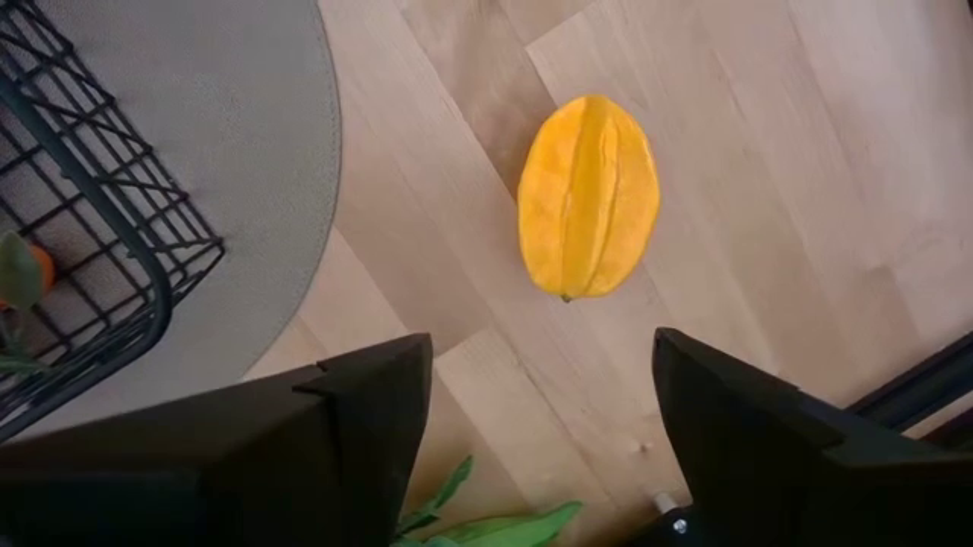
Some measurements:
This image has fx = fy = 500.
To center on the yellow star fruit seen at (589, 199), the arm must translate right.
